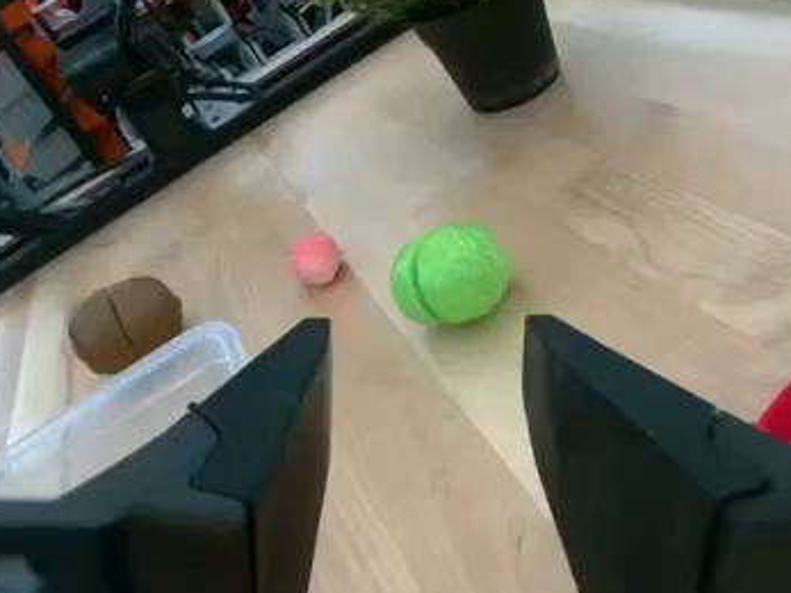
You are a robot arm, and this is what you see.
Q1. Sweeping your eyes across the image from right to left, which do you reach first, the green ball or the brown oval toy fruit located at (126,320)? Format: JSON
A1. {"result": "the green ball"}

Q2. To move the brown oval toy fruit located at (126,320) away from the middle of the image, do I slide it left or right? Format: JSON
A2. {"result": "left"}

